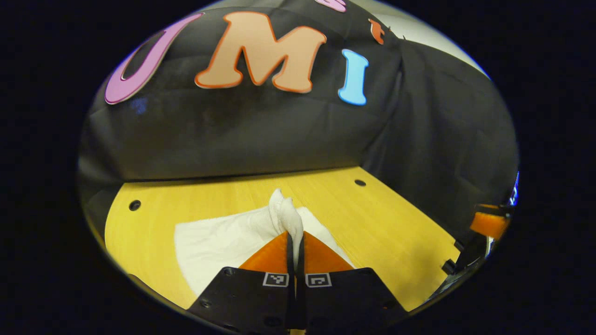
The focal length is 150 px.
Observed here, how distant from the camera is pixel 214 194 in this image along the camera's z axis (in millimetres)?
392

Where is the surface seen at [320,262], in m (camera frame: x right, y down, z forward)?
(0.014, 0.069, 0.091)

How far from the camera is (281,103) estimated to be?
0.392 m

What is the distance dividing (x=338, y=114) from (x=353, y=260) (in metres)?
0.529

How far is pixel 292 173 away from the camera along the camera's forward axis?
594 millimetres

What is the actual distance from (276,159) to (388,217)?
43.5 centimetres

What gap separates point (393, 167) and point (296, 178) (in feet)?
2.055

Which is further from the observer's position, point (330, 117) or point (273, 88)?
point (330, 117)

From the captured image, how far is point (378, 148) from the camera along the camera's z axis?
760mm

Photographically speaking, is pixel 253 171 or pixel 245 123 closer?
pixel 245 123

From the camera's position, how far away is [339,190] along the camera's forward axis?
538mm

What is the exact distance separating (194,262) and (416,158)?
1.048m

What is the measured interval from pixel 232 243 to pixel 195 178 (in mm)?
337

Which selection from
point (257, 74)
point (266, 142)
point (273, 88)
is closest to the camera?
point (257, 74)

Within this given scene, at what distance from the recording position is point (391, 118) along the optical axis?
0.680m

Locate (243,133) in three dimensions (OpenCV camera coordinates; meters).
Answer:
(-0.164, -0.140, 0.396)

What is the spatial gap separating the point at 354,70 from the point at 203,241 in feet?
2.421

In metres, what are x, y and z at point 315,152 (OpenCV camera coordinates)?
(0.056, -0.105, 0.571)

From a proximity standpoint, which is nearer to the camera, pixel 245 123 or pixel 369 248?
pixel 369 248

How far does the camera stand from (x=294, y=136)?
19.16 inches

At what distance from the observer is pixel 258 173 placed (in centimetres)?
53.0

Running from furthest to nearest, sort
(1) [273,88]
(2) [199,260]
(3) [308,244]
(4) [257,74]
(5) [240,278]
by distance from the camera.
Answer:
(1) [273,88] > (4) [257,74] > (2) [199,260] > (3) [308,244] > (5) [240,278]

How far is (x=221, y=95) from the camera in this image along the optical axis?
28.9 cm
